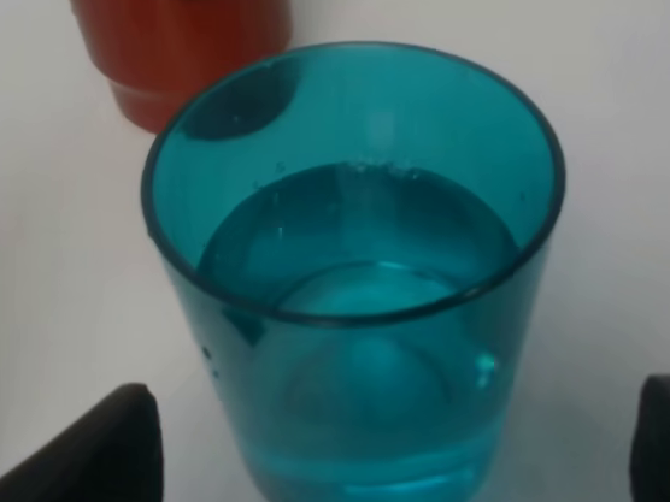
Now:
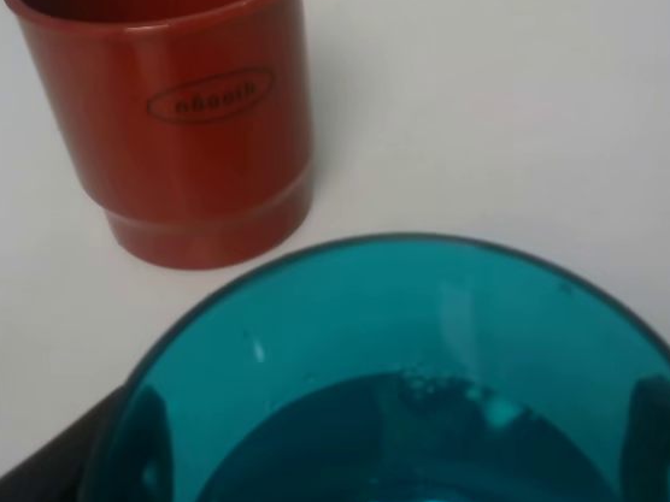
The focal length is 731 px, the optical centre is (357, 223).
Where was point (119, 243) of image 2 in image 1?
[123, 115]
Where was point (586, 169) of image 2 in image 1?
[526, 55]
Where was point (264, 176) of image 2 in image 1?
[249, 50]
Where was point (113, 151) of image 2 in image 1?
[122, 23]
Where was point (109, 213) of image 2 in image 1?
[114, 85]
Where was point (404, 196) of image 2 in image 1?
hidden
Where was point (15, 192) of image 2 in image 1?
[25, 75]
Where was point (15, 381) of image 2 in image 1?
[44, 220]
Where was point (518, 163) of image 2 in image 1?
[468, 51]
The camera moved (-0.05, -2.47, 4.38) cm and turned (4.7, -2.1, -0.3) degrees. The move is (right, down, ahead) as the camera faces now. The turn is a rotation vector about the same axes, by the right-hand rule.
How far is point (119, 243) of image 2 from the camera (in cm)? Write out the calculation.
In image 1: (123, 115)
Lens distortion: small
With the camera's turn undone = (123, 115) rotated by (-4.7, 2.1, 0.3) degrees = (155, 175)
Disparity in y = 175 - 243 = -68 px
Pixels from centre = 175 - 223 = -48 px
Depth = (focal length * move down - pixels from centre * move ahead) / disparity = (731 * (-2.47) - (-48) * 4.38) / (-68) = (-1805.57 - (-210.24)) / (-68) = -1595.33 / (-68) = 23.5 cm
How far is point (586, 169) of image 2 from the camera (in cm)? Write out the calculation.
In image 1: (526, 55)
Lens distortion: small
With the camera's turn undone = (526, 55) rotated by (-4.7, 2.1, 0.3) degrees = (552, 117)
Disparity in y = 117 - 169 = -52 px
Pixels from centre = 117 - 223 = -106 px
Depth = (focal length * move down - pixels from centre * move ahead) / disparity = (731 * (-2.47) - (-106) * 4.38) / (-52) = (-1805.57 - (-464.28)) / (-52) = -1341.29 / (-52) = 25.8 cm
